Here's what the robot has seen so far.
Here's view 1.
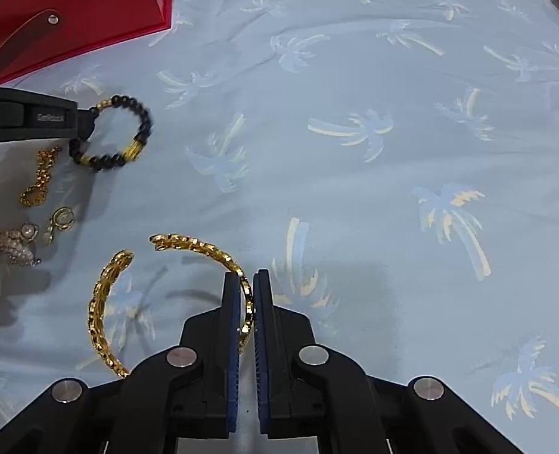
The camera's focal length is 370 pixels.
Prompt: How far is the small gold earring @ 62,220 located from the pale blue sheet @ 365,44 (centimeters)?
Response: approximately 24.4 cm

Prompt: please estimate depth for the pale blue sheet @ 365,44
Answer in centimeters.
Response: approximately 25.1 cm

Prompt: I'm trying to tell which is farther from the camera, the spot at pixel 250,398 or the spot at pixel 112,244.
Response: the spot at pixel 112,244

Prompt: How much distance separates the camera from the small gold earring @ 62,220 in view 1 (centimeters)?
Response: approximately 19.2 cm

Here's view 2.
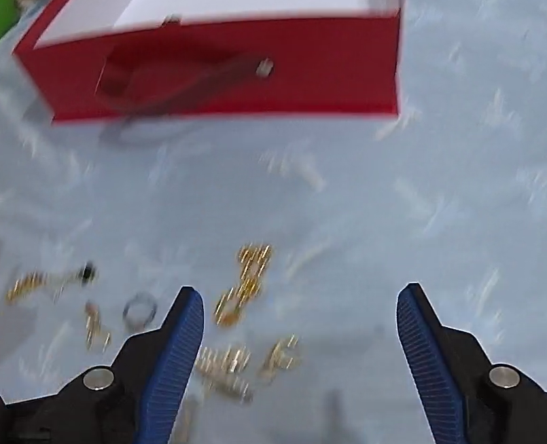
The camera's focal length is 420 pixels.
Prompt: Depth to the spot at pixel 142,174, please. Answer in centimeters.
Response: approximately 30.4 cm

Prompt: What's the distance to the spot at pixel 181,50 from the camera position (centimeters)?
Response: approximately 28.3 cm

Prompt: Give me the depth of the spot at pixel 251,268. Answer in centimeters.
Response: approximately 24.2 cm

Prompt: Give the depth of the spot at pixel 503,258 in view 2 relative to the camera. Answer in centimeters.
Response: approximately 22.0 cm

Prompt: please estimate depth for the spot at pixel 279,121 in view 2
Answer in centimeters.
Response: approximately 32.1 cm

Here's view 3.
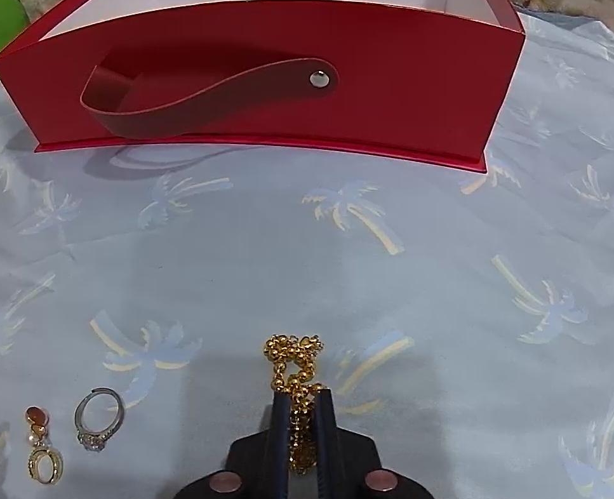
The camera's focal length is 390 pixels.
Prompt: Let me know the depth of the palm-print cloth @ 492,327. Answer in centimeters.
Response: approximately 14.4 cm

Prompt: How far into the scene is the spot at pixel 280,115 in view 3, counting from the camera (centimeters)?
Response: approximately 21.6 cm

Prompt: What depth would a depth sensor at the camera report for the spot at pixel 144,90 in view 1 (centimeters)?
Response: approximately 24.3 cm

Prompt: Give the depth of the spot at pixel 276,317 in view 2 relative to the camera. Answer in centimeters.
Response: approximately 22.1 cm

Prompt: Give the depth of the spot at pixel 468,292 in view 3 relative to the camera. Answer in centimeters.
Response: approximately 15.6 cm

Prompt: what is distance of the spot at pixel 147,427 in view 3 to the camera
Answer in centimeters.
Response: approximately 11.8 cm

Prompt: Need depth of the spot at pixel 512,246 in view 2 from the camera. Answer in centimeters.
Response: approximately 22.3 cm

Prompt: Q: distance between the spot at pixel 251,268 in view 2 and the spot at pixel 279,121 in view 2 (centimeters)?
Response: approximately 13.3 cm

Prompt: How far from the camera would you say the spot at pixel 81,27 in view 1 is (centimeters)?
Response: approximately 26.0 cm

